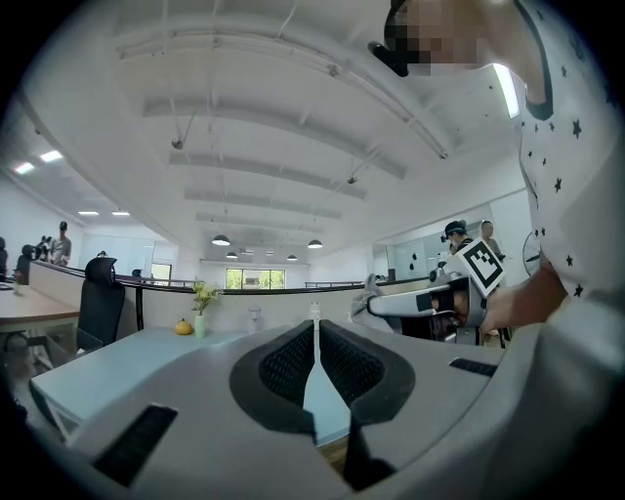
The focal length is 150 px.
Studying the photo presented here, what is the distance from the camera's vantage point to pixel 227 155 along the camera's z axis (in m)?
2.742

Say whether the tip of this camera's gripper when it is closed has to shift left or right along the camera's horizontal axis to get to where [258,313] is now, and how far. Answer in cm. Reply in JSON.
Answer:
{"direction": "left", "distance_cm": 33.0}

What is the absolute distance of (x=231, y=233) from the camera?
572.3 cm

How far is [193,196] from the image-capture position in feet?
11.786

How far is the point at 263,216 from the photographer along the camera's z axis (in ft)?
17.294

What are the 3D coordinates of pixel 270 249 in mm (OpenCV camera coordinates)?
(-1851, 20, 6202)

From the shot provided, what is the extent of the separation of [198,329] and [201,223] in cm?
568.1

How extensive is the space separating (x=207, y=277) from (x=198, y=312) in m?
5.858

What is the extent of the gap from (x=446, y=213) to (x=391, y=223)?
154.0 cm

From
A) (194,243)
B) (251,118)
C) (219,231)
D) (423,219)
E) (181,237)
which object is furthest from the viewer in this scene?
(219,231)

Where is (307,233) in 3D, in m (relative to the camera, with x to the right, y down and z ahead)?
(-0.298, -0.664, 6.386)

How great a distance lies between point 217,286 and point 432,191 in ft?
13.707

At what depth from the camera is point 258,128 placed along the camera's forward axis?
7.189ft

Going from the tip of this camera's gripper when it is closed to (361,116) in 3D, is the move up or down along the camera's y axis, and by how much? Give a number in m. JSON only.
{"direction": "up", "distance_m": 2.322}

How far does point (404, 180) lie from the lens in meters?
3.346

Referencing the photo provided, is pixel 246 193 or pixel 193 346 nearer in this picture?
pixel 193 346

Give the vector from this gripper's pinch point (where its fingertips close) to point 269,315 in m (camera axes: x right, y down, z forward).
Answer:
(-0.307, 0.393, 0.800)

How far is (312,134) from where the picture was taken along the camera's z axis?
2261 millimetres

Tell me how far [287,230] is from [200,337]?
5.617 meters

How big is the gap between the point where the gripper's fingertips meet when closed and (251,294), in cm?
92.8

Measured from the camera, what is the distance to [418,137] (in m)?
1.895

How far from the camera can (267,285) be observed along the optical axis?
549.5 centimetres

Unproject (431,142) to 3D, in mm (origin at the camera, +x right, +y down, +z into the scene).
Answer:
(2156, -1974, 1922)

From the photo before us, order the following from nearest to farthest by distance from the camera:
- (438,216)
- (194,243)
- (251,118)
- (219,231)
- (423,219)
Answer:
(251,118)
(438,216)
(423,219)
(194,243)
(219,231)

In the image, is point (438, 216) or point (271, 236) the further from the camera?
point (271, 236)

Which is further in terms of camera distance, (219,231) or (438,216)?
(219,231)

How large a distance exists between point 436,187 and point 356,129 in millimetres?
2207
